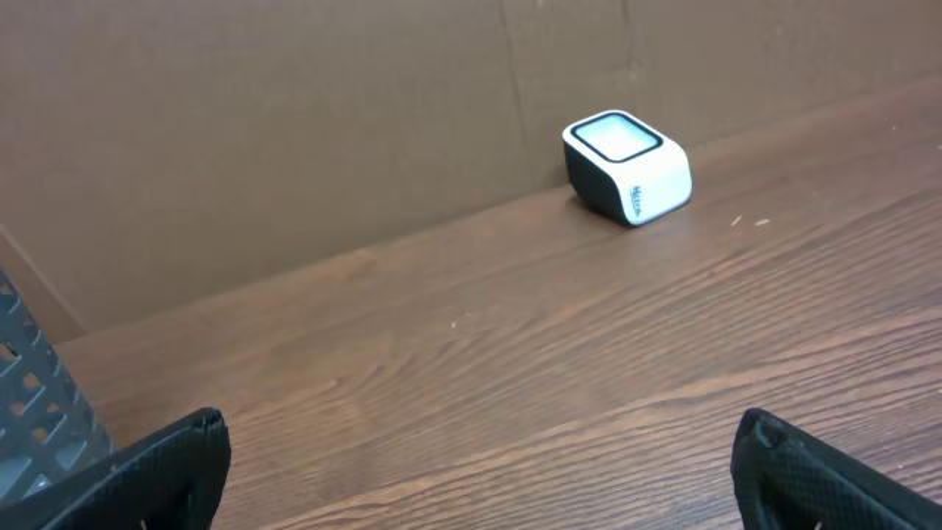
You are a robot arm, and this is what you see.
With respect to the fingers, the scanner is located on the right.
